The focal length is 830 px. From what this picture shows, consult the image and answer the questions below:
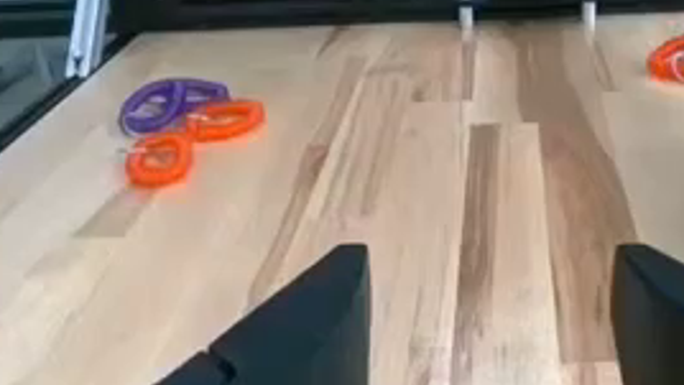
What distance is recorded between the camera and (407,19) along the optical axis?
0.75 m

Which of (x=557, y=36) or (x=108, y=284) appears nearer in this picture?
(x=108, y=284)

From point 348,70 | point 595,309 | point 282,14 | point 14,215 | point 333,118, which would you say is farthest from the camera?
point 282,14

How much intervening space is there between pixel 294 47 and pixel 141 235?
11.55 inches

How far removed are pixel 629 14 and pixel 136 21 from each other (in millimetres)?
449

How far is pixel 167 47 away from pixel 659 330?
0.71 metres

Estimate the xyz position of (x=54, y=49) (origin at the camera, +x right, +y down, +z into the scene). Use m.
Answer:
(-0.267, -0.135, 0.795)

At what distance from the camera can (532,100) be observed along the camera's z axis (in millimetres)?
561

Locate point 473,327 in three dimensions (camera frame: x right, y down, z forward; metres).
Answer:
(0.058, 0.058, 0.363)

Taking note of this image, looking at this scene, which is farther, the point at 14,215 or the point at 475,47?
the point at 475,47

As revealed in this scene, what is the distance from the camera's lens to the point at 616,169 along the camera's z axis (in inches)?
18.40

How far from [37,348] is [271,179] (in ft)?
0.55

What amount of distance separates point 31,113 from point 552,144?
39.3cm

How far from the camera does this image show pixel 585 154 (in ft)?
1.60

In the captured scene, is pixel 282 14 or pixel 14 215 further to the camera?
pixel 282 14

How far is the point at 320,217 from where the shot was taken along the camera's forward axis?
460mm

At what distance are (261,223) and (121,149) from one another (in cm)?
15.5

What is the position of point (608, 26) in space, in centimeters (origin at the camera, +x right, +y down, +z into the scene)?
(22.5, -13.9, 67.3)

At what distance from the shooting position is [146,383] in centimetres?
35.9

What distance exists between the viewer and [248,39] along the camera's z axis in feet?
2.43

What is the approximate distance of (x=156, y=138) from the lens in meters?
0.55

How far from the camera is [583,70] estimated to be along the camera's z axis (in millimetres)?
602

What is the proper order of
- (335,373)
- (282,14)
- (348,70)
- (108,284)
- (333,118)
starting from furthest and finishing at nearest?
(282,14) → (348,70) → (333,118) → (108,284) → (335,373)
